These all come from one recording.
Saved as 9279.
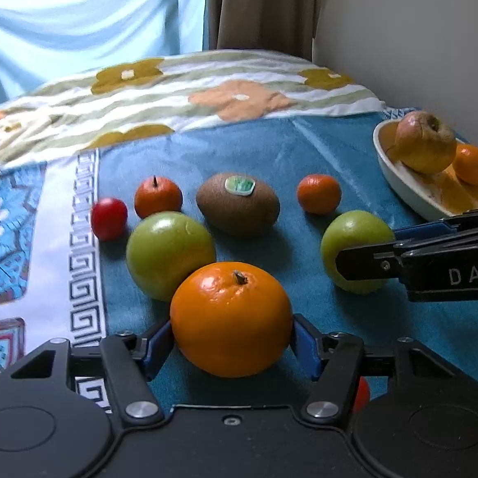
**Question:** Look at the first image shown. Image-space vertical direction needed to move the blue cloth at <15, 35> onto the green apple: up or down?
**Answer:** down

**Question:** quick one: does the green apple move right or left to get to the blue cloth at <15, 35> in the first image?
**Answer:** left

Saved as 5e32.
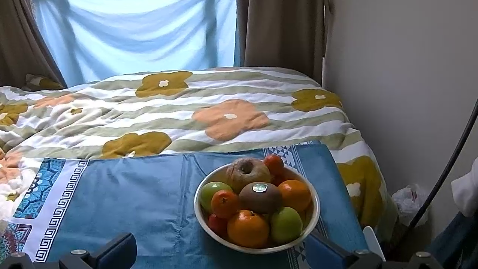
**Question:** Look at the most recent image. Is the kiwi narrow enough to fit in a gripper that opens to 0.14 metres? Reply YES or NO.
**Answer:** YES

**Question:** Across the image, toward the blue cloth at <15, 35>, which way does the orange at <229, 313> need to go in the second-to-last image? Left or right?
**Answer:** left

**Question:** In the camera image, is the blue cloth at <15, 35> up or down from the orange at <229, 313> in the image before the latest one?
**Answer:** up

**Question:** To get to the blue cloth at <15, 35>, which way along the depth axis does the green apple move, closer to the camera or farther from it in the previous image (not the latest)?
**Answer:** farther

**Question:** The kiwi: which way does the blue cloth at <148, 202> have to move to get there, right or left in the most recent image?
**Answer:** right

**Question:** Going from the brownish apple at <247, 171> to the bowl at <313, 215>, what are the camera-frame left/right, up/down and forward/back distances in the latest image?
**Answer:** right 0.100 metres, down 0.069 metres, back 0.042 metres

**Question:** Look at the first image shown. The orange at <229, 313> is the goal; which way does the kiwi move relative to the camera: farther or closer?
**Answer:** closer

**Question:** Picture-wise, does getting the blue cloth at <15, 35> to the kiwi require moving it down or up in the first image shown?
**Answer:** down

